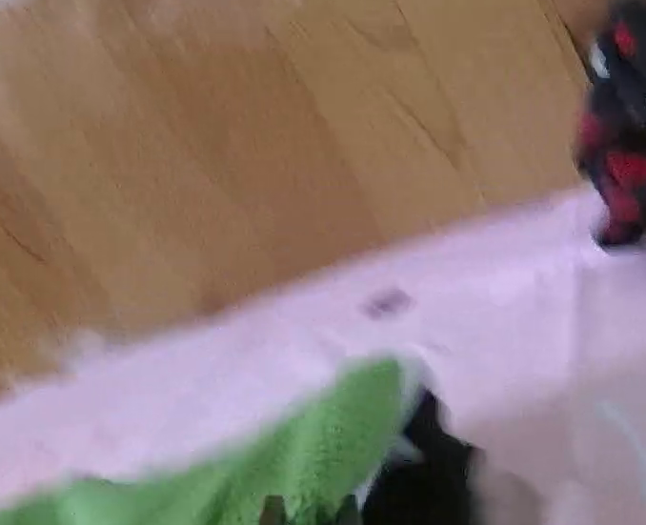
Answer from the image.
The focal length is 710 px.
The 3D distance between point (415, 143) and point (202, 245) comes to 181 millimeters.
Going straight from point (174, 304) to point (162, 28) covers 218 millimeters.
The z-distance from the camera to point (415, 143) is 449 millimeters.
